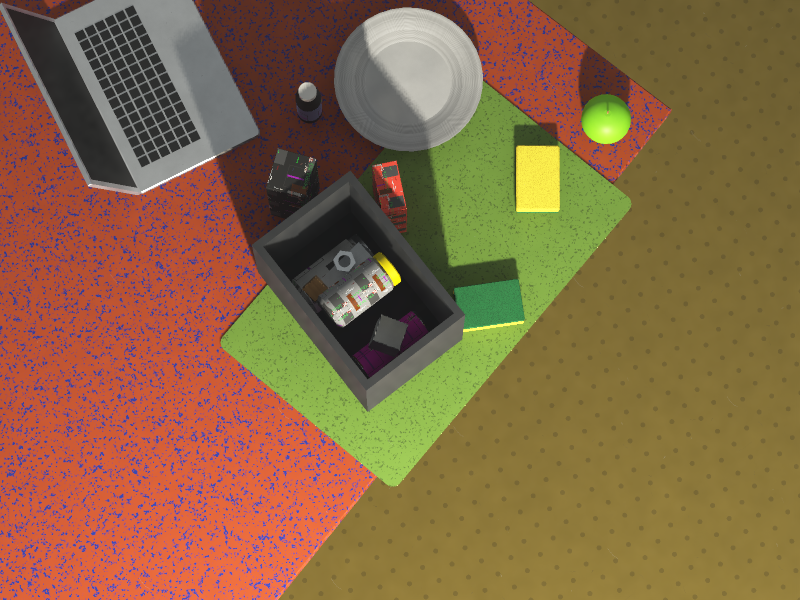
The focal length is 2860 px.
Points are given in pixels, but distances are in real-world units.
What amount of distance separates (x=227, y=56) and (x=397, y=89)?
296mm

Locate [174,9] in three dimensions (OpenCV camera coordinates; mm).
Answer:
(-385, -496, 4874)

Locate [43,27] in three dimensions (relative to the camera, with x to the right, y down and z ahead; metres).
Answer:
(-0.599, -0.458, 4.796)

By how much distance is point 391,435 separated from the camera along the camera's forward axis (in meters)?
4.742

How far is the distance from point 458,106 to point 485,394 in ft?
3.127

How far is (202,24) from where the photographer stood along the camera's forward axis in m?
4.869

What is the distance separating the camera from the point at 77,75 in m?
4.826

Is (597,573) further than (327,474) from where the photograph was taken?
Yes

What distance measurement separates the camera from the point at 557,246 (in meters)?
4.804

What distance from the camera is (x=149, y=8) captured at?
4.875 metres

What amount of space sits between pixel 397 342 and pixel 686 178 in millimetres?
1248

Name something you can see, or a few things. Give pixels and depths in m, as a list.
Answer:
- box (291, 183): 4.623 m
- laptop (134, 89): 4.846 m

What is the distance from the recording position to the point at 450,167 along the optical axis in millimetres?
4830

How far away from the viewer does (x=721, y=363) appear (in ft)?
18.538

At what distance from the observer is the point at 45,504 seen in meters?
4.722

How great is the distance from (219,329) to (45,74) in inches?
20.19

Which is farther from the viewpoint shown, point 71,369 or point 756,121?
point 756,121
